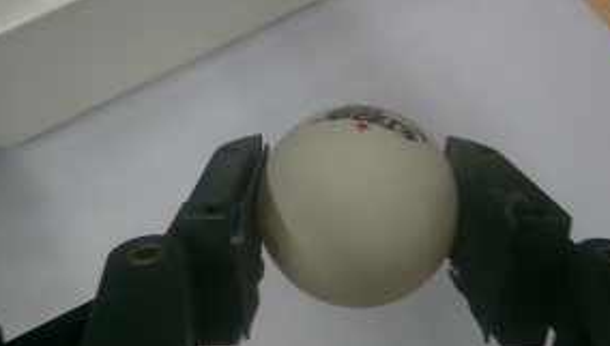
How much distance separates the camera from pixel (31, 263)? 0.247 meters.
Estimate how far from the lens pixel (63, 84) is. 0.231 meters.
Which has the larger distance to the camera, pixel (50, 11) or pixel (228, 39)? Pixel (228, 39).
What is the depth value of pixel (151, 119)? 0.272 meters.
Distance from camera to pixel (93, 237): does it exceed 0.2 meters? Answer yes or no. Yes.
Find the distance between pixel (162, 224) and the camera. 0.255 meters.
